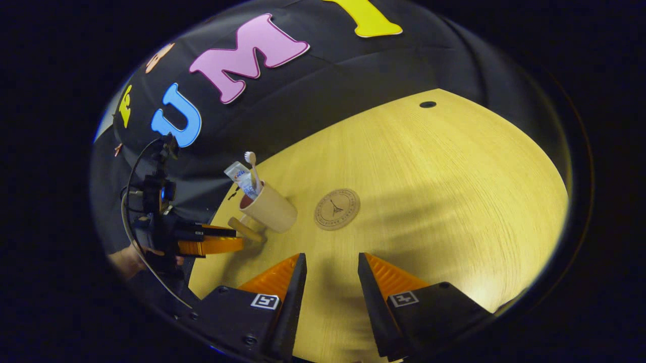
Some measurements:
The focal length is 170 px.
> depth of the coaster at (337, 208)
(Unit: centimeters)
28.8 centimeters
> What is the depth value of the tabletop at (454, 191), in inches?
6.9 inches
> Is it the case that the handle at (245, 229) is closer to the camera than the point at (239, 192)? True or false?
True
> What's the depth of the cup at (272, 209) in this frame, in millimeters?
291 millimeters
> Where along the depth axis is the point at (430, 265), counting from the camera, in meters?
0.137 meters
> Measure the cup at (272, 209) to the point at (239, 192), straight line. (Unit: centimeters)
49.8 centimeters
